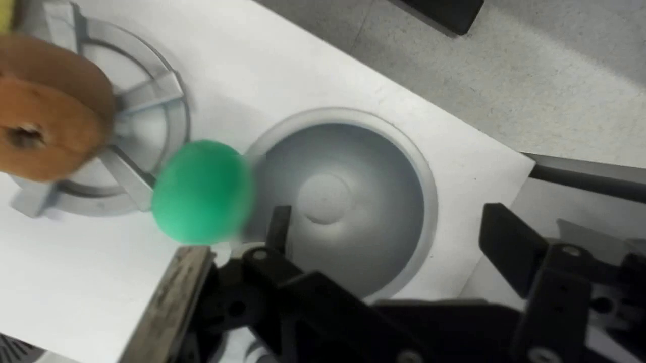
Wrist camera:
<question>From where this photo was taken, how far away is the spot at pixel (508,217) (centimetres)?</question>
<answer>Approx. 14.6 centimetres</answer>
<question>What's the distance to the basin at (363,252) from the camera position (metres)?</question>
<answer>Approx. 0.314 metres</answer>
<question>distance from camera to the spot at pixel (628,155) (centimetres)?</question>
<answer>Approx. 79.8 centimetres</answer>
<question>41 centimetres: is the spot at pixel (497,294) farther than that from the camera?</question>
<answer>No</answer>
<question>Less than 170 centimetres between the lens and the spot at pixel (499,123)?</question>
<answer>Yes</answer>
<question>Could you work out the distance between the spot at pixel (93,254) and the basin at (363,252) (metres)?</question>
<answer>Approx. 0.213 metres</answer>
